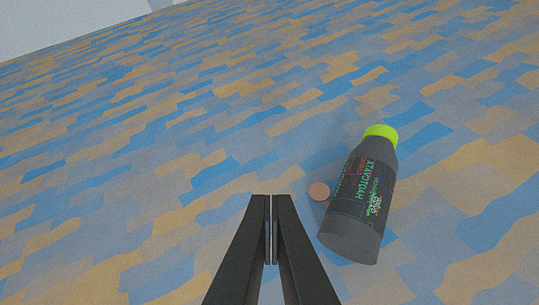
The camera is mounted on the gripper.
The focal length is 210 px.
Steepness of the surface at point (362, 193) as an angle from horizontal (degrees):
0
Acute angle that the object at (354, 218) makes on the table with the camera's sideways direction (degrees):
61
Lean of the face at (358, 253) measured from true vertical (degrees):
0
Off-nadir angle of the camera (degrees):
40
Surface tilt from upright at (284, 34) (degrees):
90
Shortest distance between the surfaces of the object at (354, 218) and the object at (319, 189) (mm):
11
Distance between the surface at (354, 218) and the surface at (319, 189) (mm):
63
